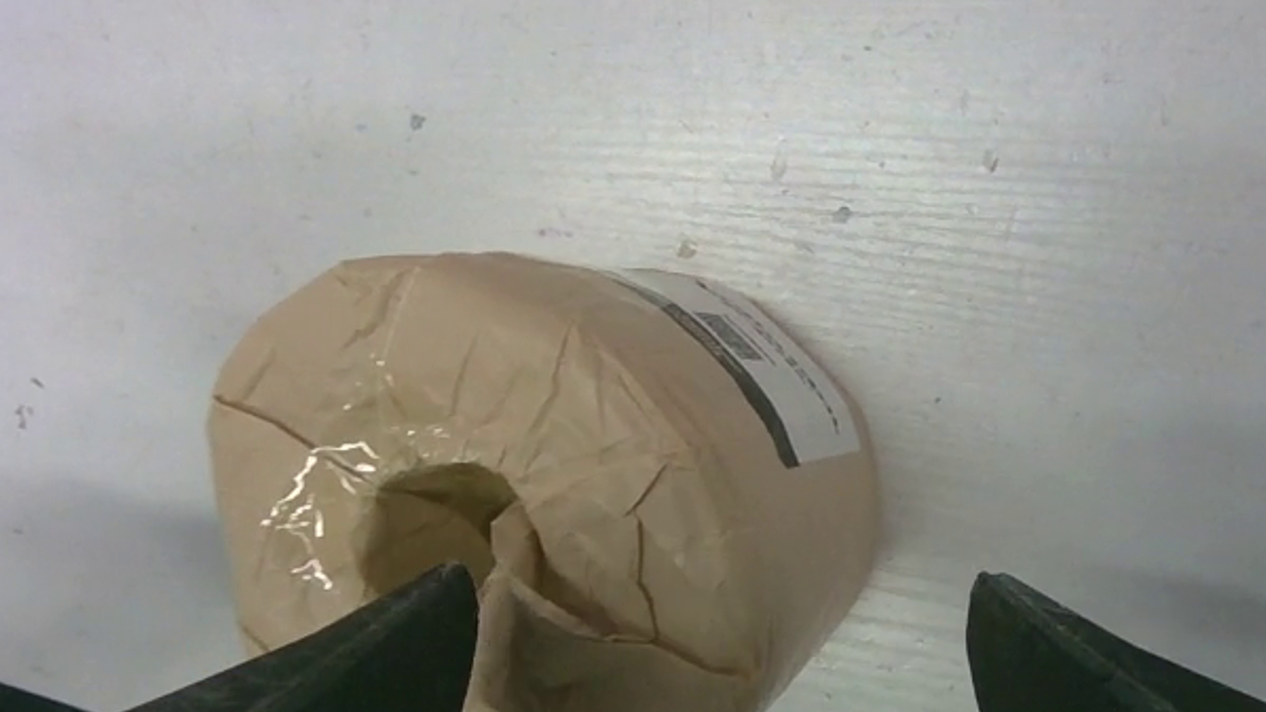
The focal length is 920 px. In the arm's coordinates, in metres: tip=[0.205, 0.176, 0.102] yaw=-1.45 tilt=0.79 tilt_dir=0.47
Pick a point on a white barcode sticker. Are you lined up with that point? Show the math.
White barcode sticker: at (791, 391)
Spot straight below the gripper: (718, 582)
Gap right in the image ≈ 0.001 m
Gap up in the image ≈ 0.029 m
Image right, in the arm's axes = (cos(yaw), sin(yaw)) = (cos(-1.45), sin(-1.45)) = (0.121, -0.993)
Image up, in the arm's axes = (-sin(yaw), cos(yaw)) = (0.993, 0.121)
Move = gap right * image right + gap up * image up = 0.001 * (0.121, -0.993) + 0.029 * (0.993, 0.121) = (0.029, 0.003) m
Goal = tip + move = (0.205, 0.176) + (0.029, 0.003) = (0.234, 0.179) m
Distance to move = sqrt(0.029^2 + 0.003^2) = 0.029 m
Lined up (within 0.02 m)? 0.029 >= 0.02, so no
